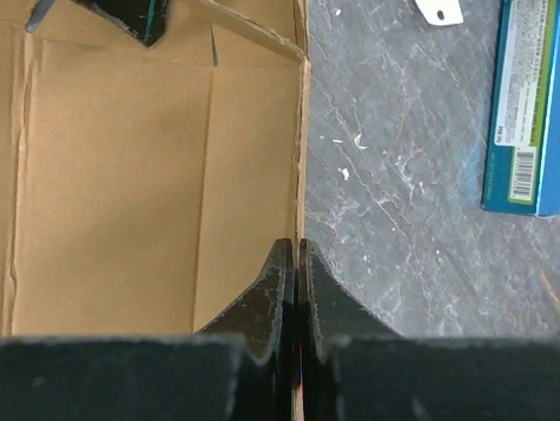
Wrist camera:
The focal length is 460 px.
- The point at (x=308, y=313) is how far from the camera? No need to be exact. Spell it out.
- nine centimetres
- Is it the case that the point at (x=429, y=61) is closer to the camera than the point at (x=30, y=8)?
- no
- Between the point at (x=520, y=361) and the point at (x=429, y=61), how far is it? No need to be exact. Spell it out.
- thirty-five centimetres
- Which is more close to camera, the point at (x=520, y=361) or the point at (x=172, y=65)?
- the point at (x=520, y=361)
